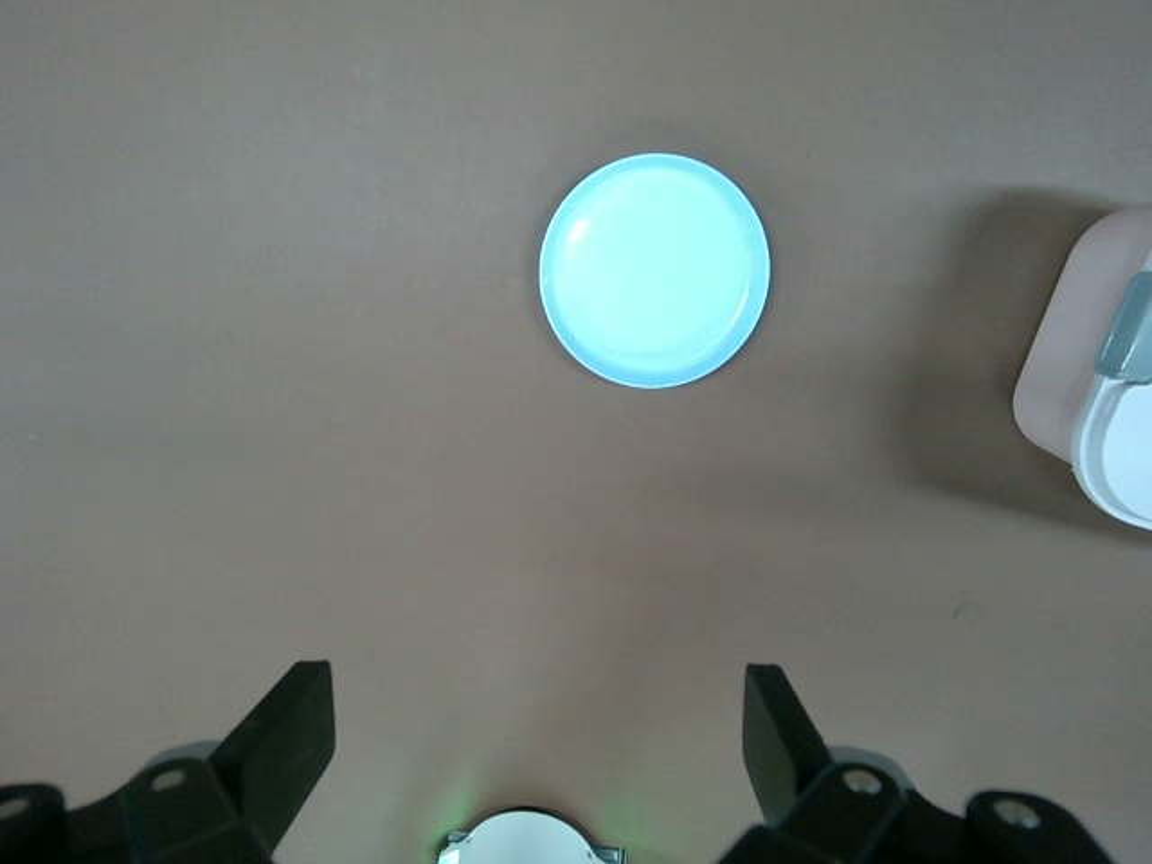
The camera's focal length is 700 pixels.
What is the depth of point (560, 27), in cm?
54.3
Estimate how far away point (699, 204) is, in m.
0.559
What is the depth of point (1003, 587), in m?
0.626
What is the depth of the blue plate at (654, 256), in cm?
55.6
